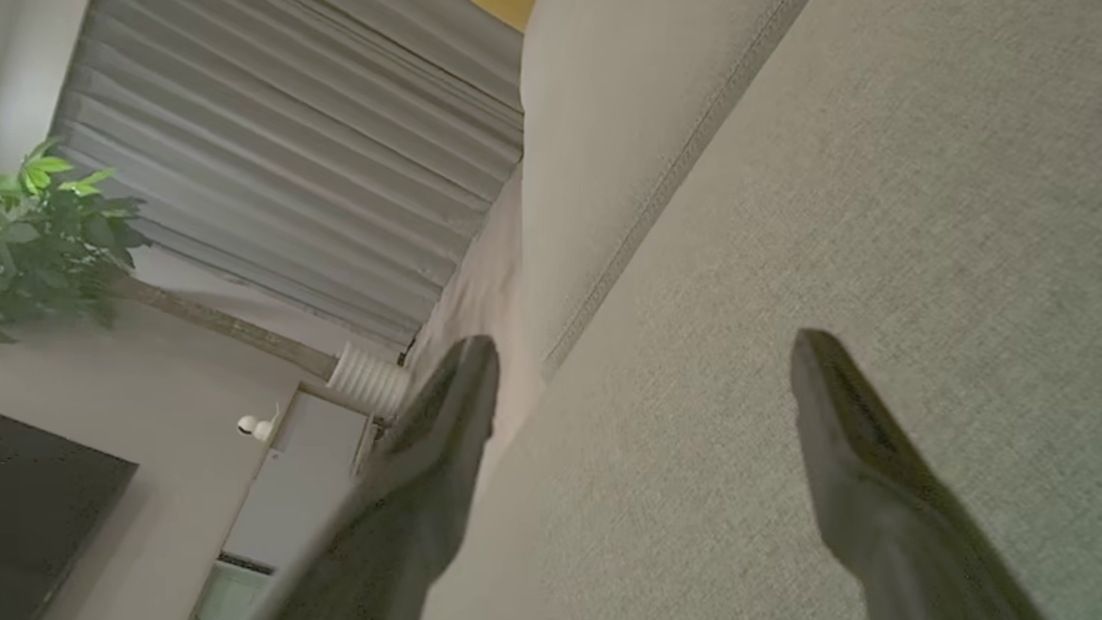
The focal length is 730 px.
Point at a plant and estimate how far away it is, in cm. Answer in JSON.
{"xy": [46, 236], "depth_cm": 291.0}
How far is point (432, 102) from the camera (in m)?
3.750
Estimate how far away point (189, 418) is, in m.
3.101
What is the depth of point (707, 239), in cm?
34.2
